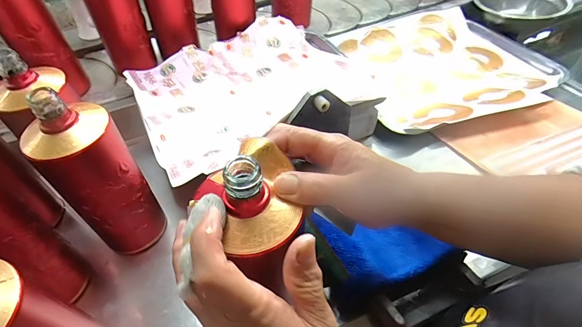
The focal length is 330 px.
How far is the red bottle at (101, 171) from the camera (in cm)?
35.5
